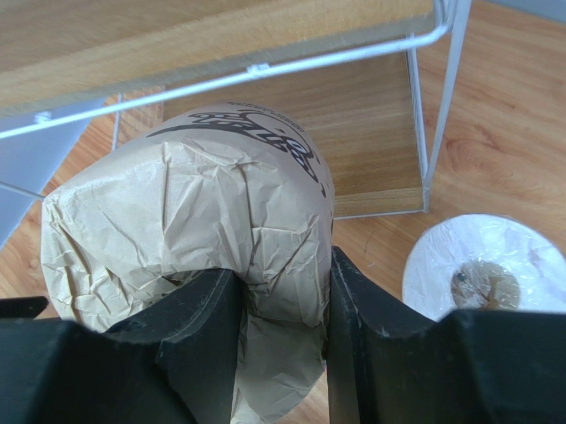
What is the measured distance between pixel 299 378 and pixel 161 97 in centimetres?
13.2

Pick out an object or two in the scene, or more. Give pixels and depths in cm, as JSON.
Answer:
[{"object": "bottom tier", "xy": [369, 141], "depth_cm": 38.0}]

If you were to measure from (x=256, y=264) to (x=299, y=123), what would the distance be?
12.47 inches

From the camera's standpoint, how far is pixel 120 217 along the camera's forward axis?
11.3cm

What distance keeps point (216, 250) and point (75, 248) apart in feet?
0.154

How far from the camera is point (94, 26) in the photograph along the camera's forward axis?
0.606 feet

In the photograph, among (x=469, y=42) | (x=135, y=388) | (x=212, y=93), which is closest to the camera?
(x=135, y=388)

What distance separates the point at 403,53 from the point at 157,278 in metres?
0.371

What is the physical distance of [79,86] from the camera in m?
0.178

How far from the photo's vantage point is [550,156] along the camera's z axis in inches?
13.22

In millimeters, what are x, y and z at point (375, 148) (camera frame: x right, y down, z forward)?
(92, -63, 376)

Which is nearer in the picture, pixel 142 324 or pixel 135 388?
pixel 135 388

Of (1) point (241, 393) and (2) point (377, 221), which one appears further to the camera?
(2) point (377, 221)

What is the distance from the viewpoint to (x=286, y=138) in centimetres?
13.7

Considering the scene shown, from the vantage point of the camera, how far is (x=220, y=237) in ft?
0.363

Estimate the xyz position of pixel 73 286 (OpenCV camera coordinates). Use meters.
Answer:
(-0.069, 0.024, 0.124)

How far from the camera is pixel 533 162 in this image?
33.9cm

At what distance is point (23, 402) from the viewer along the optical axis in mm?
31
